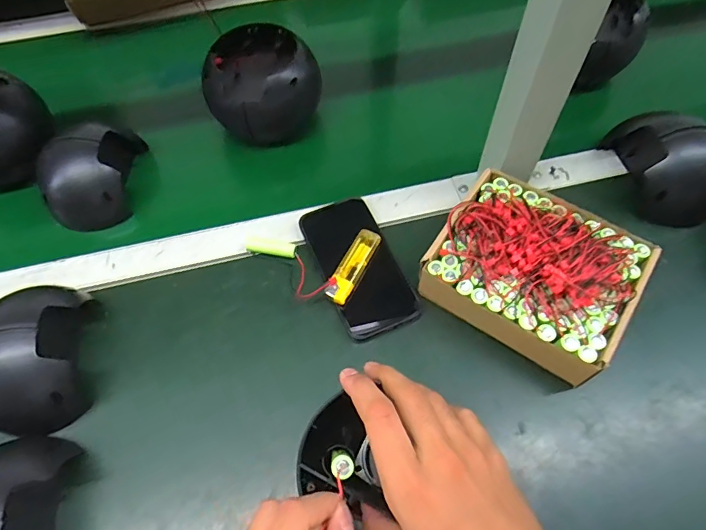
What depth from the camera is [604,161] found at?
51.3 cm

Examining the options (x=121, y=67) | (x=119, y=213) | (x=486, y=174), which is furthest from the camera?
(x=121, y=67)

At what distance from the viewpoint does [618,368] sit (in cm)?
39.3

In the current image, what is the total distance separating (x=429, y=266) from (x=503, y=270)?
6.1 cm

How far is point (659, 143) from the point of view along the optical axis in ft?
1.522

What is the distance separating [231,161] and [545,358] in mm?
445

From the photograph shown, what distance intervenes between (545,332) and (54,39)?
752mm

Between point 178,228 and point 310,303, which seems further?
point 178,228

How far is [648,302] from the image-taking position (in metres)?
0.425

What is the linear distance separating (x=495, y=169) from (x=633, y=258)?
0.480 feet

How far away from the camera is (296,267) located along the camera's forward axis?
1.469 ft

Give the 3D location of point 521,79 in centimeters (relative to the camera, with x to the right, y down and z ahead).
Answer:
(14.0, -15.4, 37.5)

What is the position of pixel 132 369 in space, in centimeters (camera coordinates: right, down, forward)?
(-19.4, 9.2, 39.9)

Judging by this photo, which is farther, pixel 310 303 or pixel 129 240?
pixel 129 240

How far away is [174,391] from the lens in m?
0.392

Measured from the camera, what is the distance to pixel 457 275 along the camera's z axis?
38.5cm

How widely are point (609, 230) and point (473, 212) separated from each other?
0.395ft

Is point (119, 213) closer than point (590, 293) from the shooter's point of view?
No

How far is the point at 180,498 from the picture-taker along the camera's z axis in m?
0.356

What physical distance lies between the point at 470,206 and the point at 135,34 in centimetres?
59.9

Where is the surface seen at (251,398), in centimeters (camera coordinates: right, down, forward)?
(-8.7, 11.4, 38.8)

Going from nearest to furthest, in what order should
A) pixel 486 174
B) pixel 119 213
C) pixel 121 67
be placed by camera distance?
pixel 486 174
pixel 119 213
pixel 121 67

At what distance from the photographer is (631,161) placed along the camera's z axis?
1.624ft
